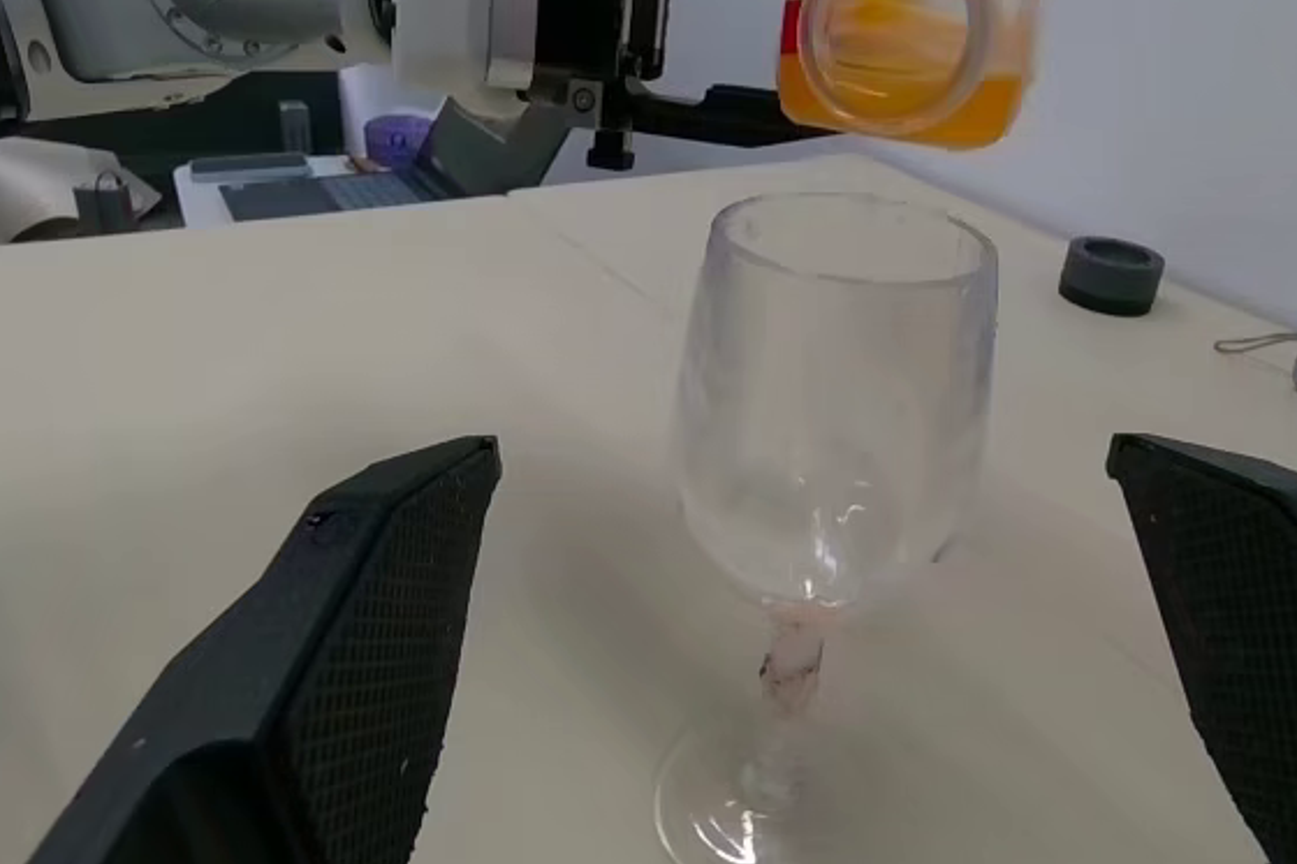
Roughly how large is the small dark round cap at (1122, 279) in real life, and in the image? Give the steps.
Real size ~ 6.1 cm
Edge pixels: (1067, 265), (1156, 288)
Apparent size = sqrt((1156 - 1067)**2 + (288 - 265)**2) = 92 px
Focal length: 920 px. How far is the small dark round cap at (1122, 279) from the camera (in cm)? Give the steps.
Distance = focal length * real size / apparent size = 920 * 6.1 / 92 = 61.0 cm
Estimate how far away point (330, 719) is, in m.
0.063
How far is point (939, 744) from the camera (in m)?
0.290
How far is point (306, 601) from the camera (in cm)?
6.6
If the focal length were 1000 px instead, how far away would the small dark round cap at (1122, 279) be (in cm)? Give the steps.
Distance = focal length * real size / apparent size = 1000 * 6.1 / 92 = 66.3 cm
